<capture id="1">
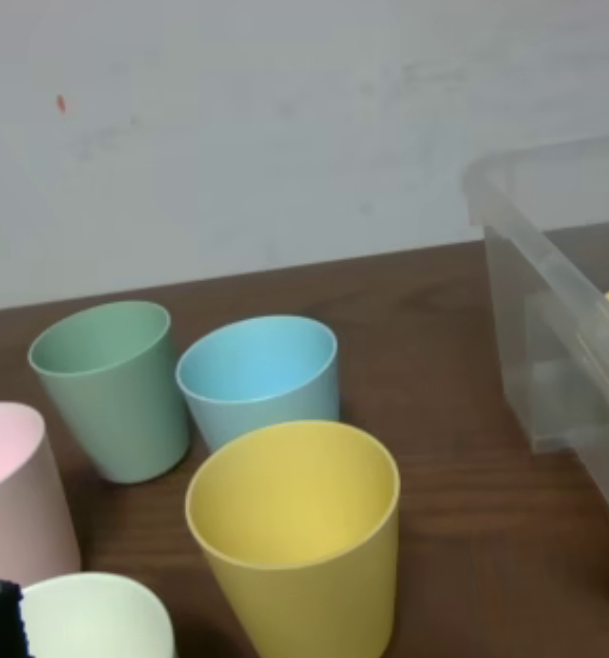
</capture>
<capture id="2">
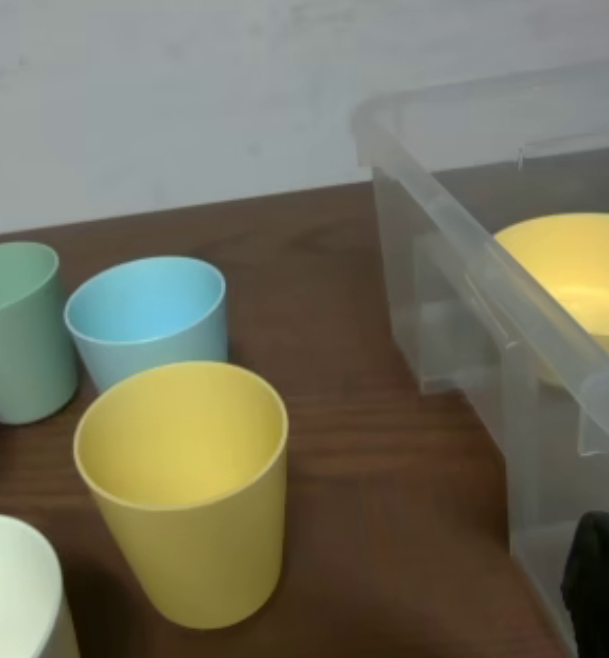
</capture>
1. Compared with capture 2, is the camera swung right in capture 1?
no
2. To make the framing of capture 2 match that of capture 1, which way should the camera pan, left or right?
left
